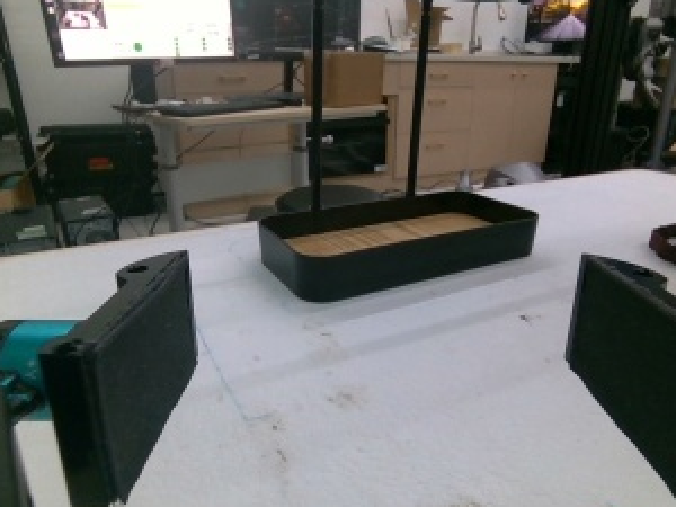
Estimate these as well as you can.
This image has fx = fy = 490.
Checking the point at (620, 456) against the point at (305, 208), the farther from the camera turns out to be the point at (305, 208).
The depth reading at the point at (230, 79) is 8 ft.
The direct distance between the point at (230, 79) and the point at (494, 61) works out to 6 ft.
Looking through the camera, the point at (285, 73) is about 7 ft away.
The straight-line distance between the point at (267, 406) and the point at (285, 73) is 6 ft.
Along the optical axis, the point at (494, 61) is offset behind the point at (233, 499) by 10 ft.
